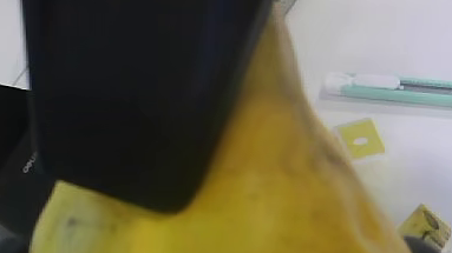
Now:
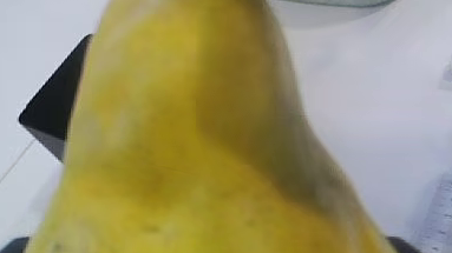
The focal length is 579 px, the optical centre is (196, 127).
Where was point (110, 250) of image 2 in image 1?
moved
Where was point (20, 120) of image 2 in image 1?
out of view
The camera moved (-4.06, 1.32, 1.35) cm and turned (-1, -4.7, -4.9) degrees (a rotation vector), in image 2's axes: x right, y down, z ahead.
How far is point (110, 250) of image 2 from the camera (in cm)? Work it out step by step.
Same point in image 1: it moved, so can't triangulate
Estimated depth: about 7.7 cm
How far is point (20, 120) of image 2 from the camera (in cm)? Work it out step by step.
Same point in image 1: out of view, so can't triangulate
Estimated depth: about 34.5 cm
